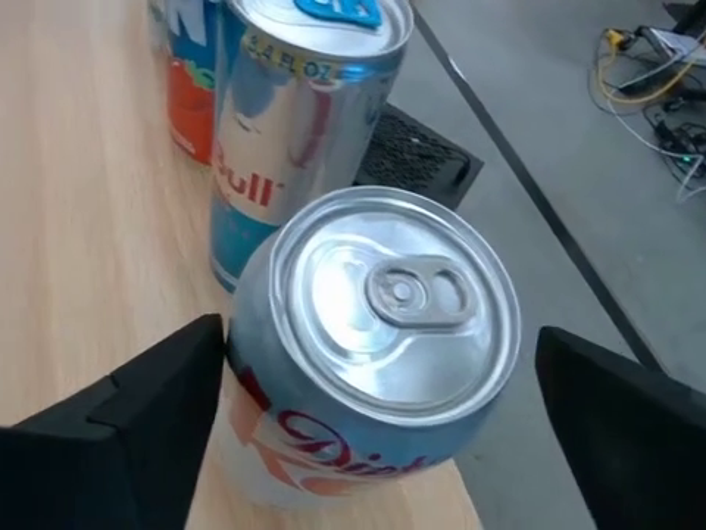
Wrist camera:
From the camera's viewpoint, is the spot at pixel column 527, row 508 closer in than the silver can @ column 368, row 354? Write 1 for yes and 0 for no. 0
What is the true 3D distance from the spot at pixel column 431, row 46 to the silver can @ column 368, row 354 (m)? Approximately 2.411 m.
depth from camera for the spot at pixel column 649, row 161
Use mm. Somewhere near 2164 mm.
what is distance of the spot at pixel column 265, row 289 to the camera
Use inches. It's about 3.4 in away.
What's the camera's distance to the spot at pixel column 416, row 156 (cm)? Looks like 93.0 cm.
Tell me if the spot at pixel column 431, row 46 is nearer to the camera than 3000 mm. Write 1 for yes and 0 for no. 1
